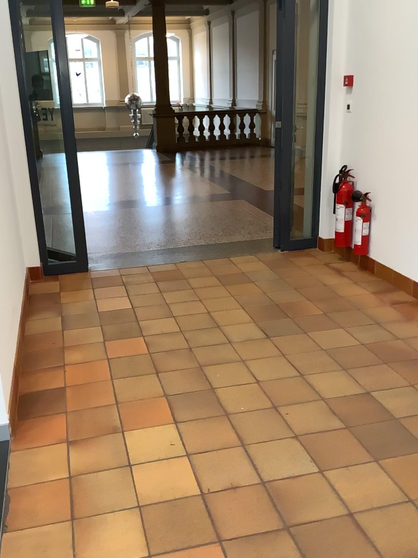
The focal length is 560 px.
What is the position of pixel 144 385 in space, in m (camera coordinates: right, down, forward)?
(-0.34, 0.56, 2.99)

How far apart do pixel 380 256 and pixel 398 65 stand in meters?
1.44

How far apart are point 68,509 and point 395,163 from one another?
3262 mm

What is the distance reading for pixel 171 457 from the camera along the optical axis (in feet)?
7.98

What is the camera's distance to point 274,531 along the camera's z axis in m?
2.04

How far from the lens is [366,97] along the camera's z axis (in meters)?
4.46

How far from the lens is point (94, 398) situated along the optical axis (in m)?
2.87

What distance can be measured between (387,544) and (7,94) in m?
3.72

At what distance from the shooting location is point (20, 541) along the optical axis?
2.00 meters

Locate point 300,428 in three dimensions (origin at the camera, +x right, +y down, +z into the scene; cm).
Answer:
(42, 69, 263)

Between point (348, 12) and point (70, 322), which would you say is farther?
point (348, 12)

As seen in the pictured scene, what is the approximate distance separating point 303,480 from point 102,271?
2846mm

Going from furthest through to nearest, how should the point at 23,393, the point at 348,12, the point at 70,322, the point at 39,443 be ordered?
the point at 348,12 > the point at 70,322 > the point at 23,393 > the point at 39,443

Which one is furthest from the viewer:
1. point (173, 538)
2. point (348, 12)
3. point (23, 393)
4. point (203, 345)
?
point (348, 12)

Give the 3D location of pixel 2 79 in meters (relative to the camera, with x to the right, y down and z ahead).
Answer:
(-1.51, -1.46, 4.02)

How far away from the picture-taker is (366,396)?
9.45 feet

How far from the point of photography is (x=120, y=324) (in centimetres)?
374

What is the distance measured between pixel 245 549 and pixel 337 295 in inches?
98.9

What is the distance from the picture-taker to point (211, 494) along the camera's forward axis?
2215 mm

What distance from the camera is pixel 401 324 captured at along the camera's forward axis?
3.69 m

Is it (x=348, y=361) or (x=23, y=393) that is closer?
(x=23, y=393)

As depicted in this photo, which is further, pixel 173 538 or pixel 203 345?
pixel 203 345

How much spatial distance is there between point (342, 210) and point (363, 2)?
1644 millimetres
